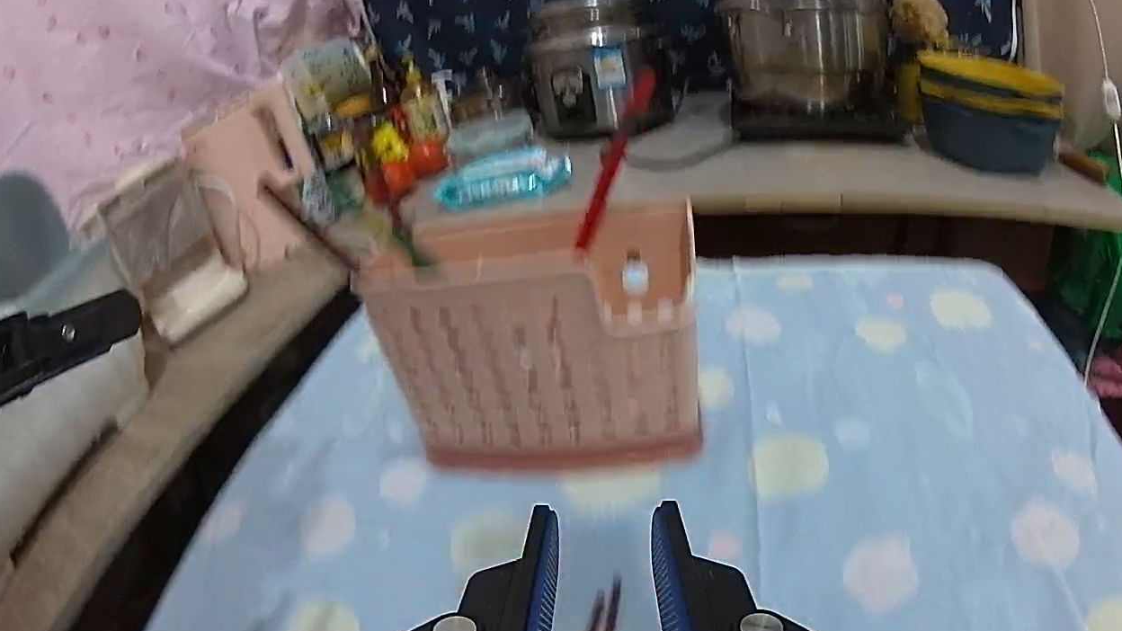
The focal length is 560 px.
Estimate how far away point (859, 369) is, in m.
0.380
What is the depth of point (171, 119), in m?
0.637
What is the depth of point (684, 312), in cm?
28.4
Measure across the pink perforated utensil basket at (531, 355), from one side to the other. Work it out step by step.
Real size ≈ 15.8 cm
Edges: (519, 213), (541, 469)
Size in pixels = sqrt((541 - 519)^2 + (469 - 213)^2) = 257 px
